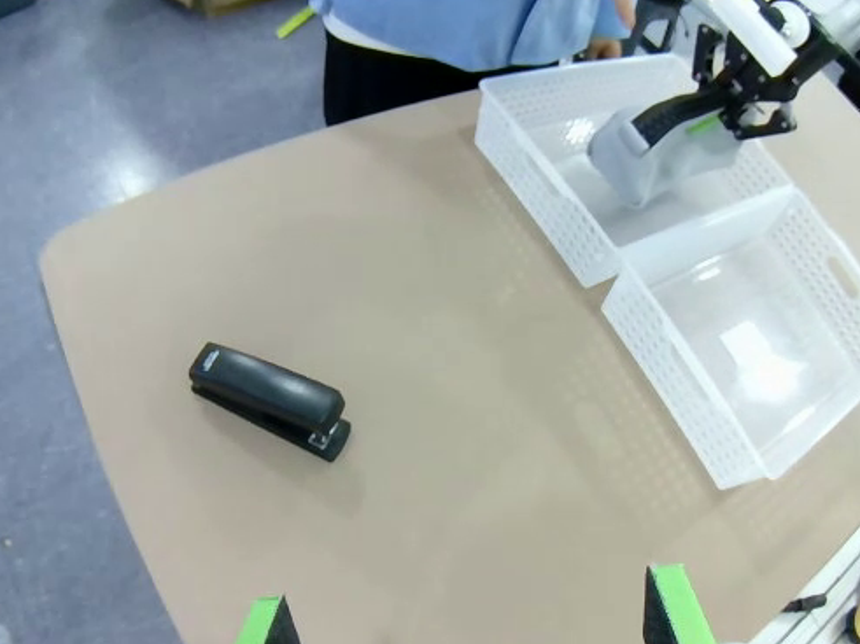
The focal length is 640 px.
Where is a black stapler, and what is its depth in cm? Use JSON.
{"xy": [300, 408], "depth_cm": 40.4}
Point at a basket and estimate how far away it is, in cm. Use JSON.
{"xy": [542, 118], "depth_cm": 60.3}
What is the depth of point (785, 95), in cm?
43.8
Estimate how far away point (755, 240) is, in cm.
62.1
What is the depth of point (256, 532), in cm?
42.8
